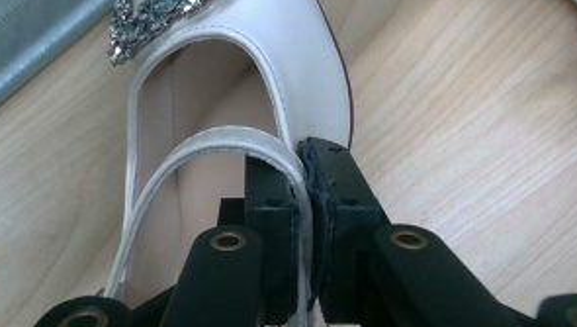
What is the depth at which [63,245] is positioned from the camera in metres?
0.17

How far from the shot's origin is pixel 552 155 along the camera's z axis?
0.18m

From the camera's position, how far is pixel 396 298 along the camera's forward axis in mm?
68

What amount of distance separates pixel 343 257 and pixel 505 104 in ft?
0.44

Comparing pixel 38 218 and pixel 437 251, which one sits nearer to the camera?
pixel 437 251

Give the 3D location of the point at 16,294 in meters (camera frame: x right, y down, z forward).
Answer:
(-0.114, 0.055, 0.169)

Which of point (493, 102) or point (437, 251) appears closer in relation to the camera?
point (437, 251)

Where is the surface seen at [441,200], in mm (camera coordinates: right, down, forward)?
(63, 16, 179)

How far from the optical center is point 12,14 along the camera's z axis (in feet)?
0.59

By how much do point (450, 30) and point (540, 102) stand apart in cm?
4.8

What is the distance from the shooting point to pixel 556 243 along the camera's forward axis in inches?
7.00

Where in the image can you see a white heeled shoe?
(282, 59)

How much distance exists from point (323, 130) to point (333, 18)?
6.3cm

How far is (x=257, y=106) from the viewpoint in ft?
0.58

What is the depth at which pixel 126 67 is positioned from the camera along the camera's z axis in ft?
0.59

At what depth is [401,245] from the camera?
0.08m

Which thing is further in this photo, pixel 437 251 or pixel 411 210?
pixel 411 210

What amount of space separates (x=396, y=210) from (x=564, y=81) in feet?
0.30
